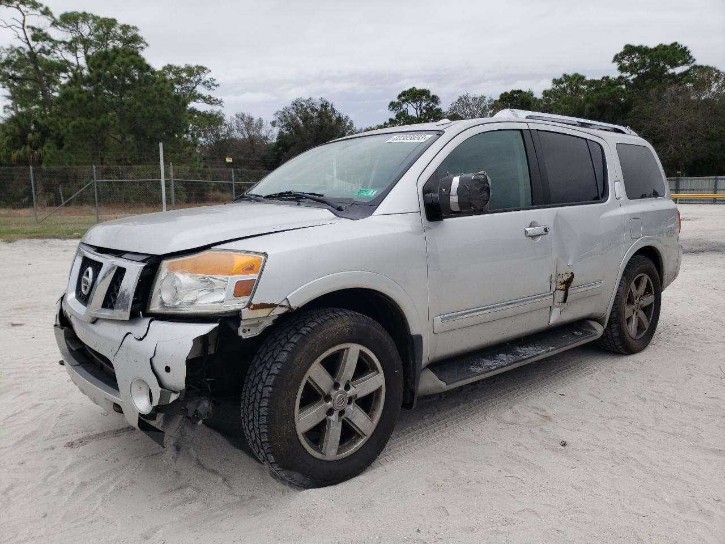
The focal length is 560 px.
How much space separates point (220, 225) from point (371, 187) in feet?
3.05

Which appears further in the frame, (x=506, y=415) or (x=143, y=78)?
(x=143, y=78)

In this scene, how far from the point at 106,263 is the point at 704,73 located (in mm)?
53963

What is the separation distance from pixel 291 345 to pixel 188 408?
51 cm

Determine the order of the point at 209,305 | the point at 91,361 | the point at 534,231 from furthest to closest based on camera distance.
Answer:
1. the point at 534,231
2. the point at 91,361
3. the point at 209,305

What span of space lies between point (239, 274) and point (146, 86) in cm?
3048

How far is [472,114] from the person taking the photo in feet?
179

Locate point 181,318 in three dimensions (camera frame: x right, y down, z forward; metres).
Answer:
(-0.79, 0.20, 2.48)

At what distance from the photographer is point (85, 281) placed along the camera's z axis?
9.61 ft

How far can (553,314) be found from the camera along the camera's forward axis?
12.9ft

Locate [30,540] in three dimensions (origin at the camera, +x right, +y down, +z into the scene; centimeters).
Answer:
(-143, 115, 242)

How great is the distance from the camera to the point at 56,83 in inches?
1241

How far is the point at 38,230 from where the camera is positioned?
16.0 m

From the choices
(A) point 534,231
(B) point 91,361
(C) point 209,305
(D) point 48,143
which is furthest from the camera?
(D) point 48,143

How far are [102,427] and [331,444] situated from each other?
1.64 m

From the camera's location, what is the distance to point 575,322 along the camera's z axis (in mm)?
4336

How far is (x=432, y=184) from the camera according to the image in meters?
3.20

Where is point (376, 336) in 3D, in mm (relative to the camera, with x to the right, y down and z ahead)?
(72, 324, 2820)

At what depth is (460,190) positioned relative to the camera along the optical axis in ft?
9.46

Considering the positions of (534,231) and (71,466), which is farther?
(534,231)

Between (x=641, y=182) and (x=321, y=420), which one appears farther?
(x=641, y=182)

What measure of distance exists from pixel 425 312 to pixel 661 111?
47162 millimetres

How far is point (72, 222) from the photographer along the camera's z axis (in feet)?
63.6
